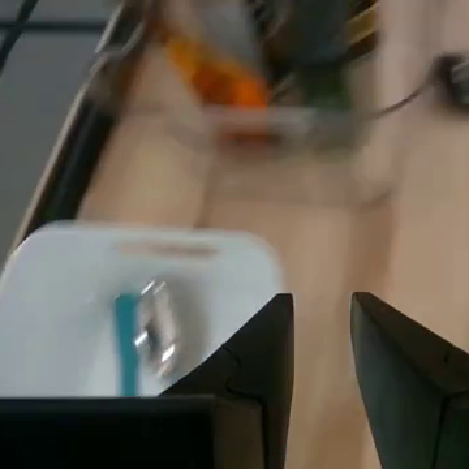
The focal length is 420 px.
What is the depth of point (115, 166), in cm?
32.0
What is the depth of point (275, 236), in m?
0.274
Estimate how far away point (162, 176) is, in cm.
30.8
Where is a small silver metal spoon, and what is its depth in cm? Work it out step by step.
Position in the image: (158, 336)
Edge pixels: (138, 327), (177, 327)
Size in the image = 177 − 138 = 39 px
True size ≈ 2.4 cm
Depth = focal length × true size ÷ size in the image = 420 × 2.4 ÷ 39 = 25.8 cm
